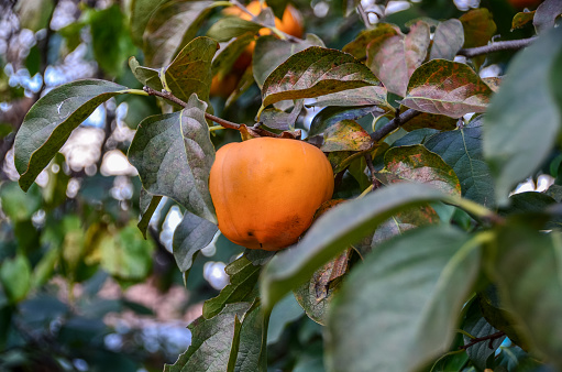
The shadowed leaf @ (176, 157) nearer to the lens than the green leaf @ (339, 236)? -> No.
Report the depth value at the twig @ (211, 117). Reply in plain English. -> Looks like 48.3 cm.
Depth to the stem @ (496, 47), please. Reply in plain English. -> It's 61.6 cm away.
What's the 3D distance the green leaf @ (339, 236) to the shadowed leaf @ (176, 157)? Reply in plain English. -> About 16.7 cm apart.
Which one is more in the foreground, point (175, 14) or the persimmon @ (268, 190)? Reply in plain English. -> The persimmon @ (268, 190) sits closer.
